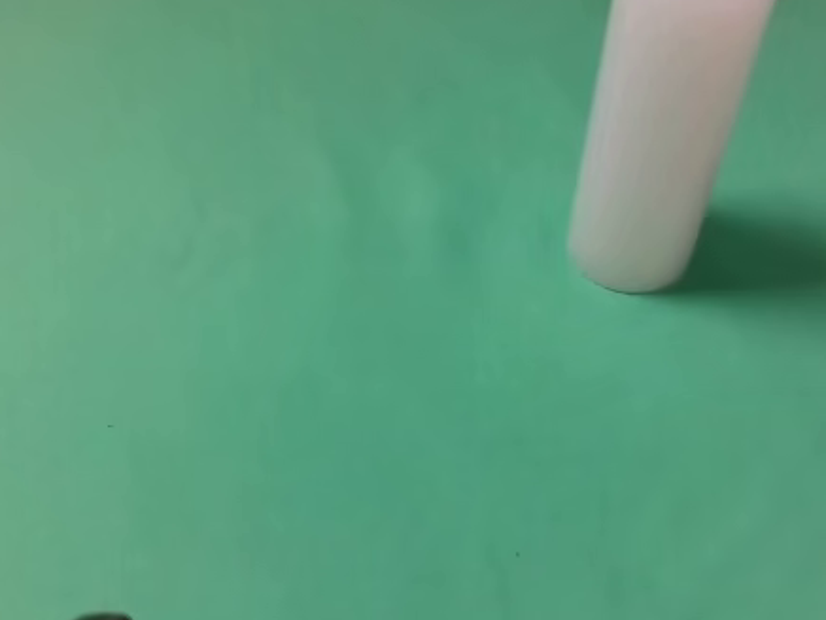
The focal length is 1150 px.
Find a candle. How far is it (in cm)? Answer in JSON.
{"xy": [692, 2], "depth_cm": 32.2}
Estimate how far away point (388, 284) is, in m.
0.421
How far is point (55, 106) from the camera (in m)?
0.480
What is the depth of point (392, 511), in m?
0.358
